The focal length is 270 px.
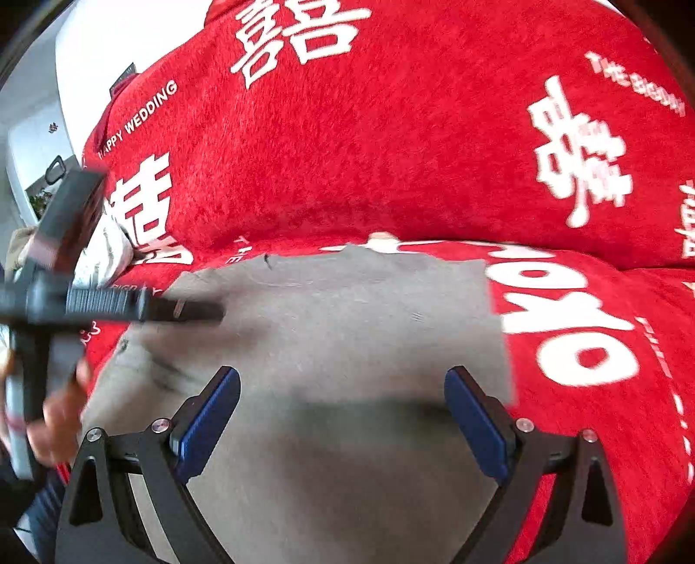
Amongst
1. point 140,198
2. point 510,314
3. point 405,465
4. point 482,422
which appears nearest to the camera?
point 482,422

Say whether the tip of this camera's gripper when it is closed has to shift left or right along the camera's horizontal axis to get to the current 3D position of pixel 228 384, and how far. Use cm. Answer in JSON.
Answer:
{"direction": "left", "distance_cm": 4.7}

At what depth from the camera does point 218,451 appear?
0.151 m

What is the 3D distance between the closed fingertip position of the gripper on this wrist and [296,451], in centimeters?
7.1

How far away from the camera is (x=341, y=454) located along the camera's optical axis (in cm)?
14.1

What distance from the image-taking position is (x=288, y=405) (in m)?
0.177

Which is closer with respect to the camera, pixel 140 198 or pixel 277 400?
pixel 277 400

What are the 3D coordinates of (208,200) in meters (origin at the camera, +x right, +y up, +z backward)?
(-0.231, 0.166, -0.402)

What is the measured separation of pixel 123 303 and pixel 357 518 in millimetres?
164

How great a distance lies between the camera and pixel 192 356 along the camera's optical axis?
0.776 ft

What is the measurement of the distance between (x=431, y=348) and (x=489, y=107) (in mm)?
294

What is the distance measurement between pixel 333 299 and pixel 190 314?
0.489 feet

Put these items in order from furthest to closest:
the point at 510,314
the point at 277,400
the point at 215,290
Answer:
the point at 215,290
the point at 510,314
the point at 277,400

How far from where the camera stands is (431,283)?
257 mm

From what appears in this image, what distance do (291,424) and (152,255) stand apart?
69.8cm

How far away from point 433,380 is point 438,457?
57 millimetres

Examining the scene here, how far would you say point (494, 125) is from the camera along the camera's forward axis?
234 mm

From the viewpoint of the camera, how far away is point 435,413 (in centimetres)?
14.9

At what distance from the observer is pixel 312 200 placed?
35.0 cm

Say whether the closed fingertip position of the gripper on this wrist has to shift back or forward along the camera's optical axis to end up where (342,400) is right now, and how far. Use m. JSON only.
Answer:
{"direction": "forward", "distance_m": 0.044}

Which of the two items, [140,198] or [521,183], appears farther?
[140,198]

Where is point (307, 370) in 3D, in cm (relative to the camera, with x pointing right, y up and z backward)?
(-2.6, -5.8, -20.1)

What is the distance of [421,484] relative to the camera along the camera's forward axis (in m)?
0.115

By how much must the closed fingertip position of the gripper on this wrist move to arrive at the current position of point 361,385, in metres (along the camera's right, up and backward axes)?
(0.013, -0.026, -0.050)

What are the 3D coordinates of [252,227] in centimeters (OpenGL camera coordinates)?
(-14.7, 11.4, -41.8)

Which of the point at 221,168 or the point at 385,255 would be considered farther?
the point at 221,168

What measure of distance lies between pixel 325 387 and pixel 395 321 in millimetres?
83
